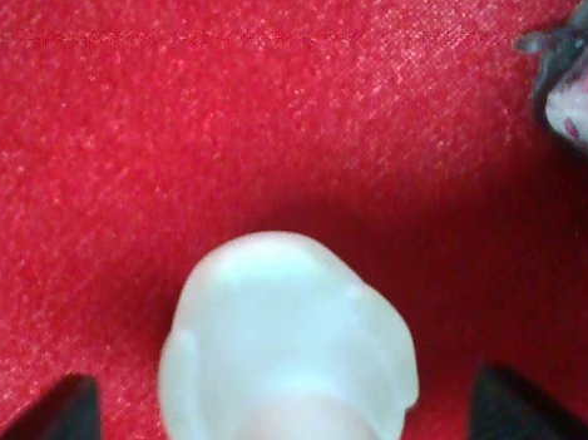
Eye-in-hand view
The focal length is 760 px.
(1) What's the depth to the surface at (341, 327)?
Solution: Around 10.9 cm.
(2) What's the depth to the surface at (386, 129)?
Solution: Around 12.8 cm.
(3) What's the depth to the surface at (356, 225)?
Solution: Around 13.2 cm.
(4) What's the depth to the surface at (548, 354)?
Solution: Around 14.2 cm.
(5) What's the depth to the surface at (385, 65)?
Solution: Around 12.6 cm.
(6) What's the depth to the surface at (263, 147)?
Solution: Around 12.7 cm.
